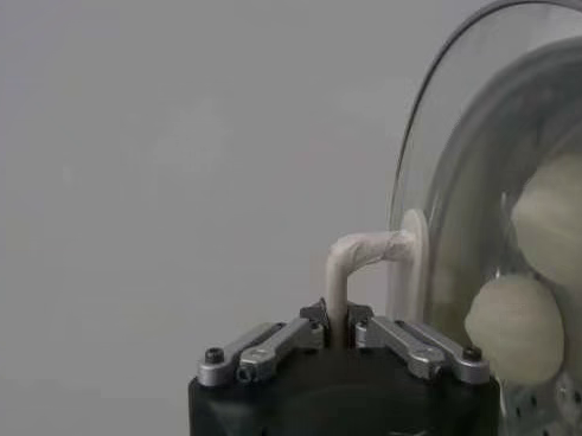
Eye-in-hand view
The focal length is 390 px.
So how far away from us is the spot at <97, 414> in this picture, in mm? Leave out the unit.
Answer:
485
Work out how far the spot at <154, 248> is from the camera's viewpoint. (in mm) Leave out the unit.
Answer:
480
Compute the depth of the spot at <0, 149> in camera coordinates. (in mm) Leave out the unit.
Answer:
467
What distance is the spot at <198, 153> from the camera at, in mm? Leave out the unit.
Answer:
476
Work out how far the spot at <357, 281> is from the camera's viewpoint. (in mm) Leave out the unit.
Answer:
494
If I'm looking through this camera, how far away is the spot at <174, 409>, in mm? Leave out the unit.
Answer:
491
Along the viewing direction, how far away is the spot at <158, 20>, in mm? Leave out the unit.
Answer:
467
